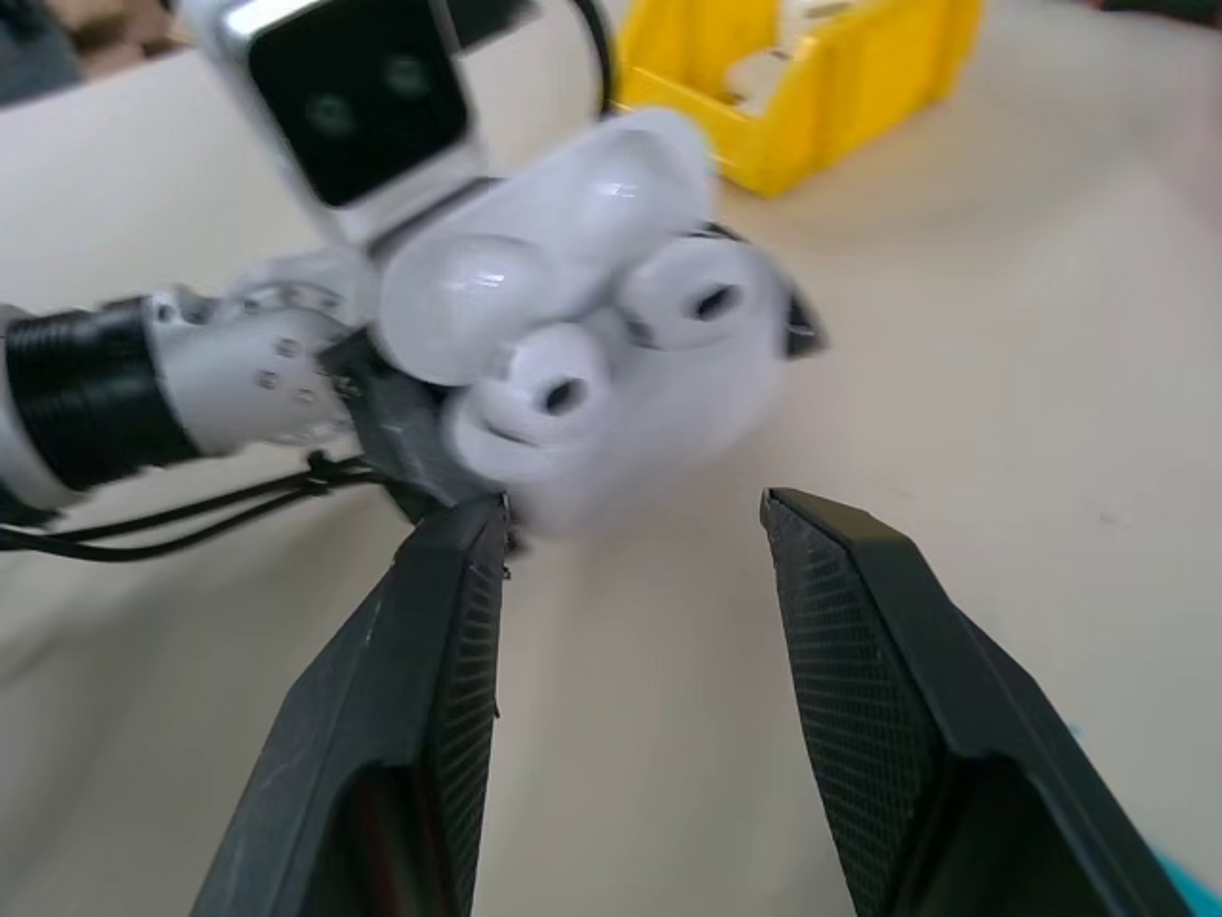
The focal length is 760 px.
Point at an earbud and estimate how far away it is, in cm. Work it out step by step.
Location: (545, 390)
Edge pixels: (484, 421), (605, 360)
Apparent span = sqrt((605 - 484)^2 + (421 - 360)^2) = 136 px
True span ≈ 2.3 cm
Distance from the camera = focal length * true span / apparent span = 760 * 2.3 / 136 = 12.9 cm
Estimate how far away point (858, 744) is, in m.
0.069
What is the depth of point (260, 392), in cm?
23.1
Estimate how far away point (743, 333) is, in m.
0.131
